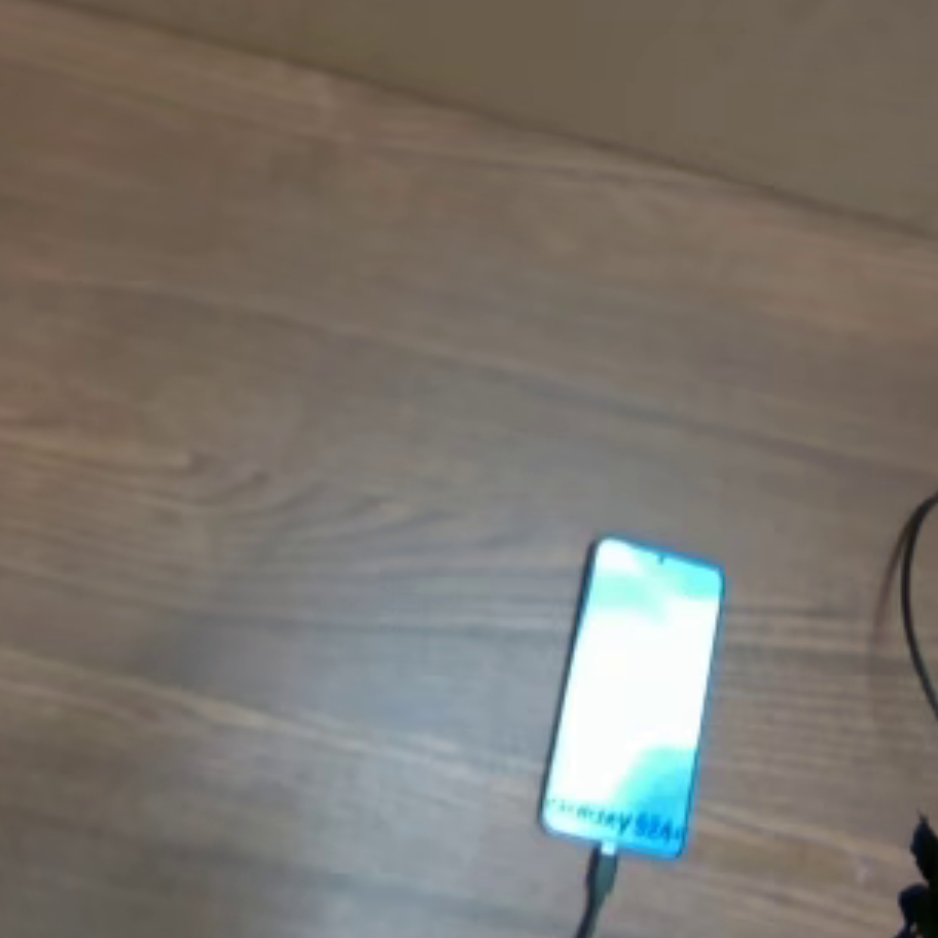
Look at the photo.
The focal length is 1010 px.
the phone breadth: 7.8 centimeters.
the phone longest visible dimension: 15.6 centimeters.
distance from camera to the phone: 53.7 centimeters.
